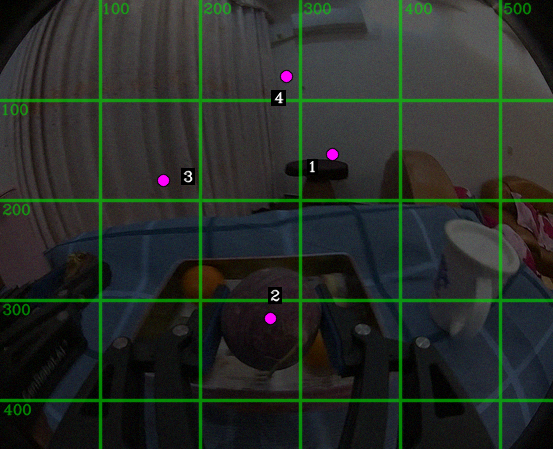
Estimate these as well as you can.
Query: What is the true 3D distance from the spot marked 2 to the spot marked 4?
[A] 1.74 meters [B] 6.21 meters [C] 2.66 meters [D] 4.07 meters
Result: [C] 2.66 meters
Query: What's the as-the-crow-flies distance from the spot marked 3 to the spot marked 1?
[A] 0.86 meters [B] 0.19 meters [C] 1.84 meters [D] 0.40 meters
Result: [C] 1.84 meters
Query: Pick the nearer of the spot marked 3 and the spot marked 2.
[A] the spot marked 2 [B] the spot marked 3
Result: [A] the spot marked 2
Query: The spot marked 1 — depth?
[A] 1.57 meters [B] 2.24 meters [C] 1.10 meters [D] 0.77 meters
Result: [B] 2.24 meters
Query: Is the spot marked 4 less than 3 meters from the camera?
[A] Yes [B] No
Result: [A] Yes
